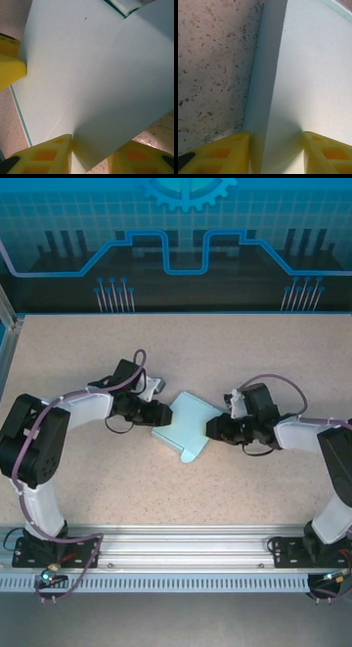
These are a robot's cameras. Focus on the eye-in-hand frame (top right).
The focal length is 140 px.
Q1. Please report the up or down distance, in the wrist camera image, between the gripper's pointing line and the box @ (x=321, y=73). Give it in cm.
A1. 3.7 cm up

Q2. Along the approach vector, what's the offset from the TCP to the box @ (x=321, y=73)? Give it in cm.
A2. 2.4 cm

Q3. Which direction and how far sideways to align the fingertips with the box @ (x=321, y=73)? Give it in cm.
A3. 3.1 cm right

